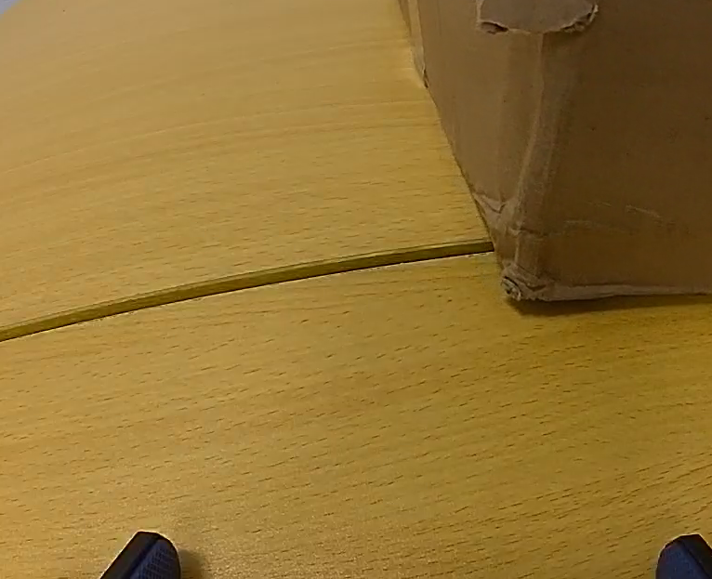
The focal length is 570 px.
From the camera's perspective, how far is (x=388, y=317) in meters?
0.144

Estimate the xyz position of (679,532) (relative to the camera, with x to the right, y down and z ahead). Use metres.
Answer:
(0.068, 0.050, 0.098)

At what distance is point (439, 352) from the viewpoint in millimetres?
136

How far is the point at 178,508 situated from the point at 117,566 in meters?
0.026

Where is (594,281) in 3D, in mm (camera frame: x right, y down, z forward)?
(61, -3, 138)

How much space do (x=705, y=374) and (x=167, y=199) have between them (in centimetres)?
17.7

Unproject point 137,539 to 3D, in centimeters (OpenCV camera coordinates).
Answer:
(-4.1, 4.4, 9.2)

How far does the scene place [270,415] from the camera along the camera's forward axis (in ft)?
0.411

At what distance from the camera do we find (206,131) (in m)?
0.230

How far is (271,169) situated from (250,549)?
0.134m

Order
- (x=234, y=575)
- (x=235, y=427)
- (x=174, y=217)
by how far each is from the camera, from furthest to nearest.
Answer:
1. (x=174, y=217)
2. (x=235, y=427)
3. (x=234, y=575)

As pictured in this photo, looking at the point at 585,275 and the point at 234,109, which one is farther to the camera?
the point at 234,109

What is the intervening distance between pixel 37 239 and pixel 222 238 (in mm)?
79

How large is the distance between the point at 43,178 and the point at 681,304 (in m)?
0.250

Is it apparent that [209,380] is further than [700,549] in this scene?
Yes

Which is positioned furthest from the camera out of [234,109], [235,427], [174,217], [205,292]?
[234,109]

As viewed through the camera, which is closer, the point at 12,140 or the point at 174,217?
the point at 174,217

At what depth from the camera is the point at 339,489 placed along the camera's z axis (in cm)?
11.2

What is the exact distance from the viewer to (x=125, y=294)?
15.9cm

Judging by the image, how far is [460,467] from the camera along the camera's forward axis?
11.4 centimetres

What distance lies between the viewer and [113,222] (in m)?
0.188

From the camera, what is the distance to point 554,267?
0.441 feet

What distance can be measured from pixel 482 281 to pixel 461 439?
49 millimetres
